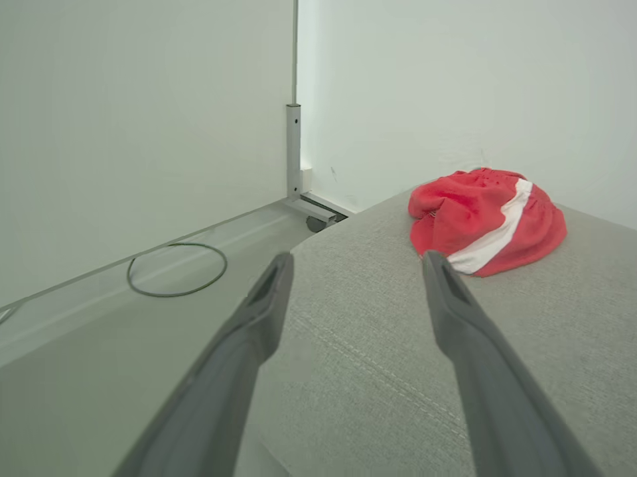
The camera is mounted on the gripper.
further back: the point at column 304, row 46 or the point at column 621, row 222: the point at column 304, row 46
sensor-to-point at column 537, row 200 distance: 35.0 cm
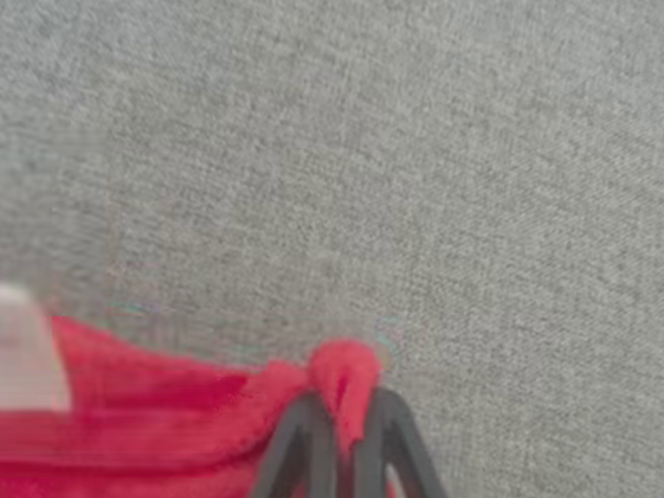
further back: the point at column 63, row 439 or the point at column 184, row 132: the point at column 184, row 132
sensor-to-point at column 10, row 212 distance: 14.4 cm
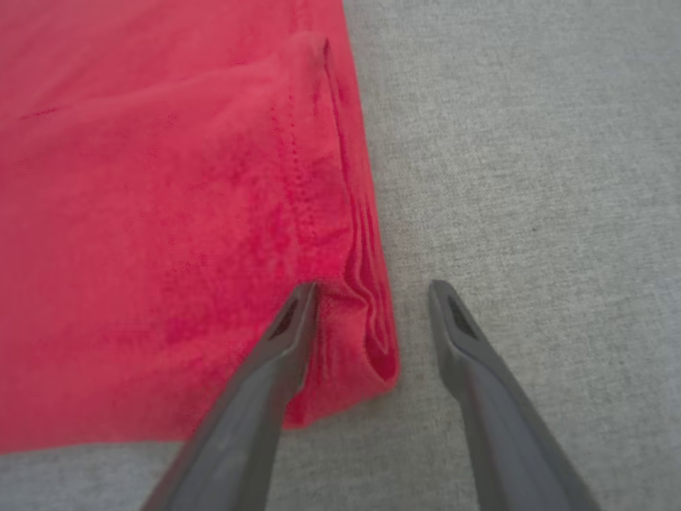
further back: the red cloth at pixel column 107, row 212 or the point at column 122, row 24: the point at column 122, row 24
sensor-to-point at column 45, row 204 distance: 12.0 cm
